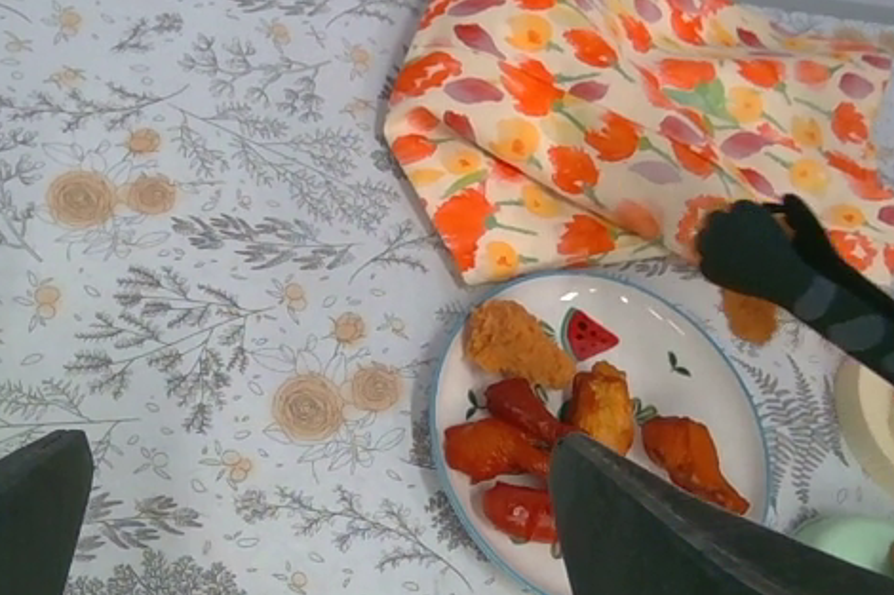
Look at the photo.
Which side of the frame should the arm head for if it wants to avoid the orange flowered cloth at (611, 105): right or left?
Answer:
left
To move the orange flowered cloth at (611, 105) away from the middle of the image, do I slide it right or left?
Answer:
right
